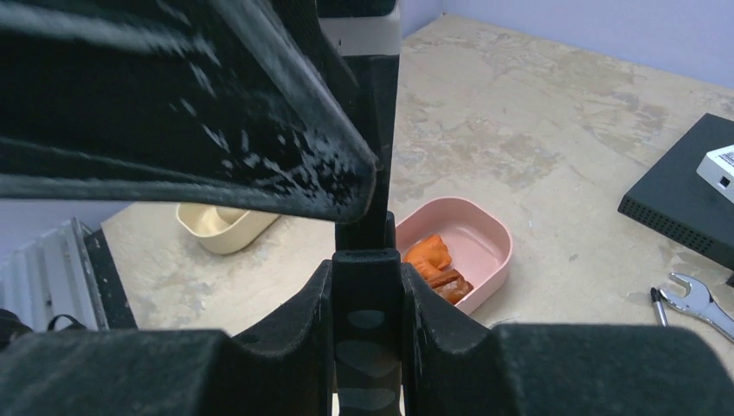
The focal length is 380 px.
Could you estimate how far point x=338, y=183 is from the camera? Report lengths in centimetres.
6.2 cm
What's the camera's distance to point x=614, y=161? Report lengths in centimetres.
41.6 cm
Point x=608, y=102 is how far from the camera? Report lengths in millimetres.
480 mm
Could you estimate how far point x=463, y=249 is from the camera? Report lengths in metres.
0.378 m
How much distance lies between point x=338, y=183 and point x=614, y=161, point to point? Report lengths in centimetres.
45.2 cm
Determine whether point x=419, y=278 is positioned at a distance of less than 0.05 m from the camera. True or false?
False
